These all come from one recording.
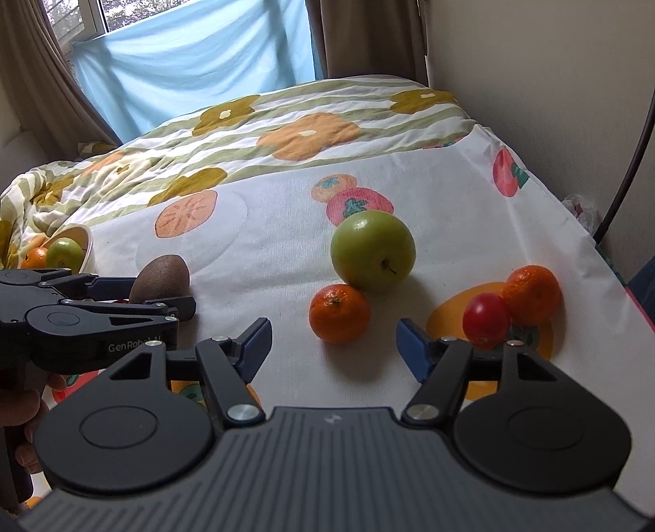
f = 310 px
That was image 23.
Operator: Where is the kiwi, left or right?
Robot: left
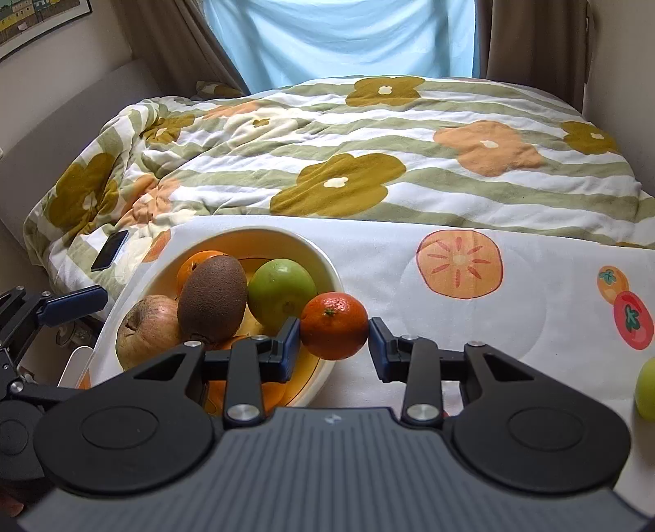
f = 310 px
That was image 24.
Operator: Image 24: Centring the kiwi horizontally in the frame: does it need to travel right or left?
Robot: right
